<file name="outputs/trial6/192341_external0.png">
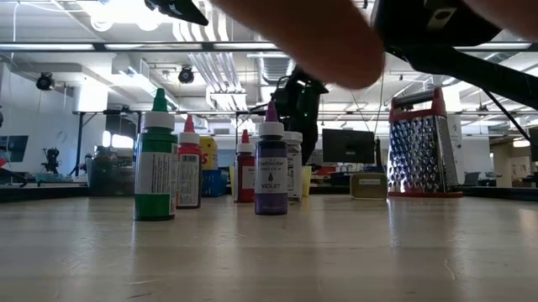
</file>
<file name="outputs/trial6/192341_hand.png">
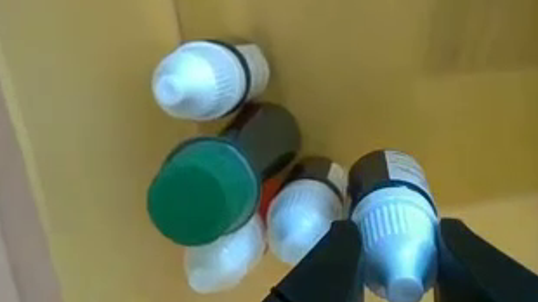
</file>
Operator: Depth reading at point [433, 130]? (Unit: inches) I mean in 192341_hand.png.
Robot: 6.1 in.
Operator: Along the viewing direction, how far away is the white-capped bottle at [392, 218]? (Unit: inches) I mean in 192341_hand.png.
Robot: 4.0 in.
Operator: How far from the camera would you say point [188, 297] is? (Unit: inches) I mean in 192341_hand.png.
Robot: 5.1 in.
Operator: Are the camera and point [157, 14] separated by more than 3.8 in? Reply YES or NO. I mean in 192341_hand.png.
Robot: YES.
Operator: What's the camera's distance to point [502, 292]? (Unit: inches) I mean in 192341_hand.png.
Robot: 2.8 in.
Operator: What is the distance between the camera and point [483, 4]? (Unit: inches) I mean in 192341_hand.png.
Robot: 5.7 in.
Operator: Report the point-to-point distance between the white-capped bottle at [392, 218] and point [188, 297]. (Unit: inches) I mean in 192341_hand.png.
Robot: 2.1 in.
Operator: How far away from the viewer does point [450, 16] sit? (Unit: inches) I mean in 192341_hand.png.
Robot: 5.8 in.
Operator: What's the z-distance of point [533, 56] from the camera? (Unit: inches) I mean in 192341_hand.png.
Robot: 5.7 in.
